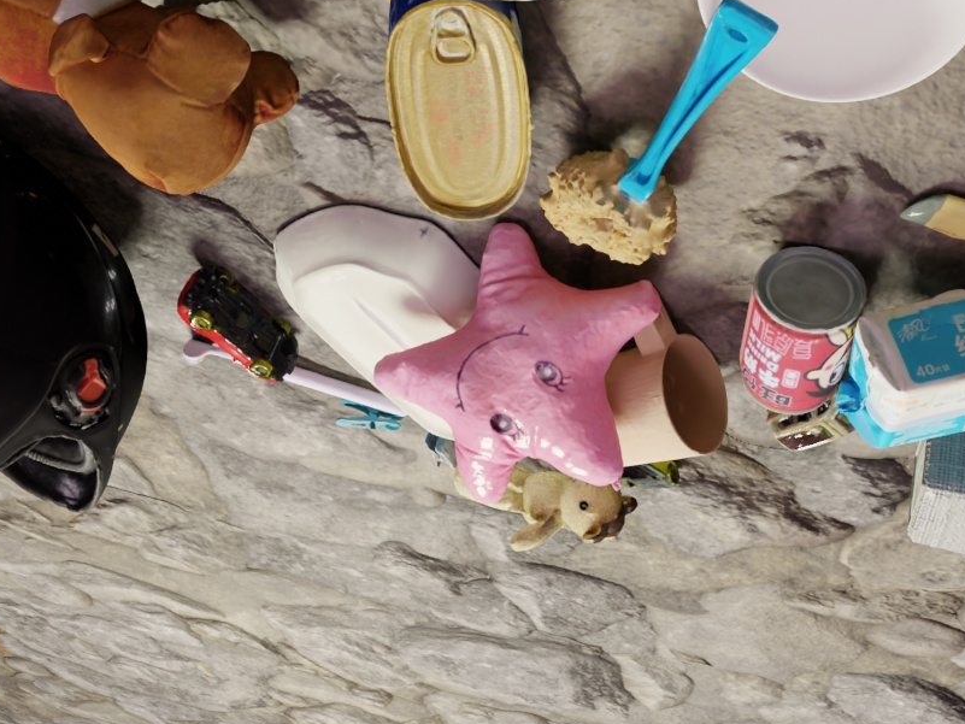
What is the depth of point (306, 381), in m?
0.90
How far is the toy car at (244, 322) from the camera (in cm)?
83.7
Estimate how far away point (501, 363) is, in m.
0.69
